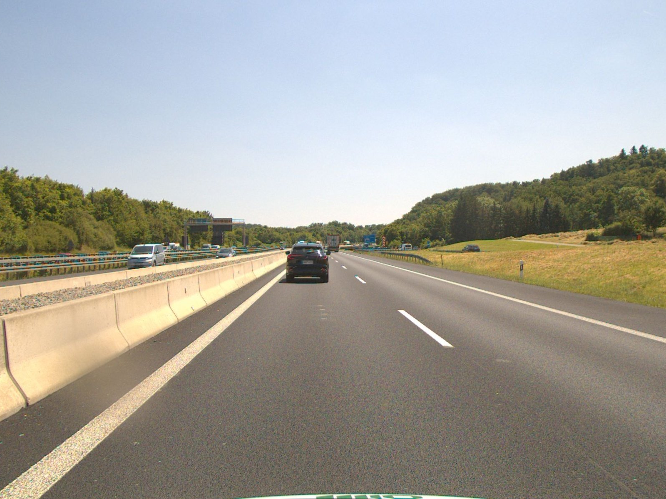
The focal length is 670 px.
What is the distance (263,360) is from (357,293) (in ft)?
41.5

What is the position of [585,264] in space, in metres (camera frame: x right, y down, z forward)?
(13.61, 0.75, 36.28)

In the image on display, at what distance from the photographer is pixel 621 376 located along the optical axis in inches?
317

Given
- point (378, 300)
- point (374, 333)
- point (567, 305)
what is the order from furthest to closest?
point (378, 300)
point (567, 305)
point (374, 333)

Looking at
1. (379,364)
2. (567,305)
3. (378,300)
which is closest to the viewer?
(379,364)

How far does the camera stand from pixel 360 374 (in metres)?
8.02

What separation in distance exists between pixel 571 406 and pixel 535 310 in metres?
10.4

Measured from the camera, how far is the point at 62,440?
5.26m

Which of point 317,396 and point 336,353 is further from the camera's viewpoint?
point 336,353

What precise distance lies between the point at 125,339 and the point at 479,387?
5152 millimetres

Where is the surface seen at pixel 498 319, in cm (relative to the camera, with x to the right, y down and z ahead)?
(353, 142, 1432)

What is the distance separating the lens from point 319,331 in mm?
12128

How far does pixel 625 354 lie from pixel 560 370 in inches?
69.1

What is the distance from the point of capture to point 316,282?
27700mm

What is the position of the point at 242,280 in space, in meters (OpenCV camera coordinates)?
(-3.42, 1.12, 25.37)

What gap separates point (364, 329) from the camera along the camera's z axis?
40.5 feet

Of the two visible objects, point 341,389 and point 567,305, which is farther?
point 567,305

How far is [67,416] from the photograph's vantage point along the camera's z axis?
6008 mm

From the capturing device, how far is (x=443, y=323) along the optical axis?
44.3ft

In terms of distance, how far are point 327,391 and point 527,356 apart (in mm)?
3752

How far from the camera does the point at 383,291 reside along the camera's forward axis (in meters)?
22.6

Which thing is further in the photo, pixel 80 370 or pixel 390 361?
pixel 390 361

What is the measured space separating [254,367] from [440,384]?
2426 millimetres
